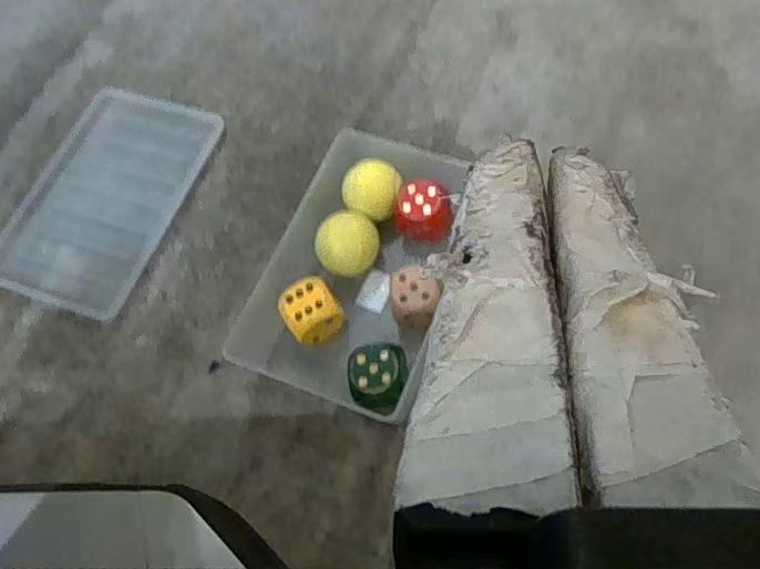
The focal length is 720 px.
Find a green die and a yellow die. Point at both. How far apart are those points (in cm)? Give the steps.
Green die: pixel (377, 368), depth ≈ 66.6 cm
Yellow die: pixel (314, 316), depth ≈ 69.7 cm
Gap in the image plane ≈ 7.9 cm
Depth gap = 69.7 - 66.6 = 3.1 cm
Distance = √(gap in the image plane² + depth gap²) = √(7.9² + 3.1²) = 8.5 cm
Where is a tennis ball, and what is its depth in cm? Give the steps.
Location: (372, 177)
Edge pixels: (362, 214), (380, 160)
Span in the image = √((380 - 362)² + (214 - 160)²) = 57 px
Real span ≈ 6.1 cm
Depth = focal length × real span / span in the image = 720 × 6.1 / 57 = 77.1 cm
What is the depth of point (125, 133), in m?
0.88
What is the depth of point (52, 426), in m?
0.72
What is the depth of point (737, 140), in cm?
81.6
